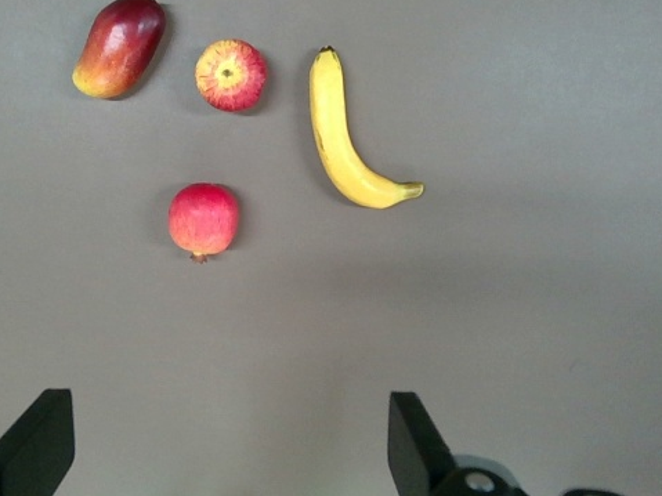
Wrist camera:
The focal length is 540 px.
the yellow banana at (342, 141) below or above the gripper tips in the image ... above
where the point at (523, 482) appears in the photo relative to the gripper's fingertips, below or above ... below
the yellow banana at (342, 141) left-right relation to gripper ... right
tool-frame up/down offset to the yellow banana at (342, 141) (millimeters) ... up 107
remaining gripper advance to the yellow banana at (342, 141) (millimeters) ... 415
